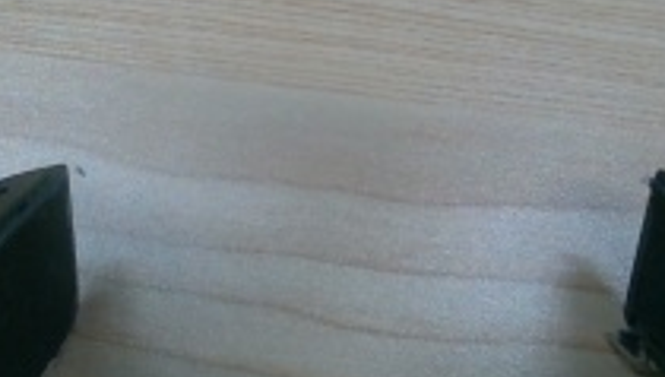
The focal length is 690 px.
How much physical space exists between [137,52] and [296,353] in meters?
0.061

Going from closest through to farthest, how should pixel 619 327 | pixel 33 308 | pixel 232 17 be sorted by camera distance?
pixel 33 308 → pixel 619 327 → pixel 232 17

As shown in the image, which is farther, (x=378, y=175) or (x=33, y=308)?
(x=378, y=175)

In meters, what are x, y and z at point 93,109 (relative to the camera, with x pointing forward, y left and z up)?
(0.115, 0.041, 0.014)

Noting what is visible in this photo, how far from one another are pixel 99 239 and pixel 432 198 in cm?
5.3

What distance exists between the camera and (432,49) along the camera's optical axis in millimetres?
125

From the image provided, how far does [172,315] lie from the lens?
0.100 m

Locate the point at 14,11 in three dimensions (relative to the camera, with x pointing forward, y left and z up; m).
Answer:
(0.123, 0.059, 0.033)

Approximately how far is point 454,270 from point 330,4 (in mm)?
55

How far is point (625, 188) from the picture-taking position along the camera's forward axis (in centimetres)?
11.5

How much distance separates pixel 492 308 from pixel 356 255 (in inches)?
0.85

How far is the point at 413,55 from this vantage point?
0.408ft

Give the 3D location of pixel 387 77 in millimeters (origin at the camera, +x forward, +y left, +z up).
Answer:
(122, -10, 19)

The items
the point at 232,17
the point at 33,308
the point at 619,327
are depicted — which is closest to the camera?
the point at 33,308

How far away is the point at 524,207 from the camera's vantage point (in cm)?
11.2

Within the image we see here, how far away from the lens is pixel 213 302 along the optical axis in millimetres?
101

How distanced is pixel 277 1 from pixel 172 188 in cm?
4.2

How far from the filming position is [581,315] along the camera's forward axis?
0.343ft

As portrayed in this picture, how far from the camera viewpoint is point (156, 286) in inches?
4.02

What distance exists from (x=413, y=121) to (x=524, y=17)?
1.27 inches

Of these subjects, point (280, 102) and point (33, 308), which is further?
point (280, 102)

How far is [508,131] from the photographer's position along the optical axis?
118 mm
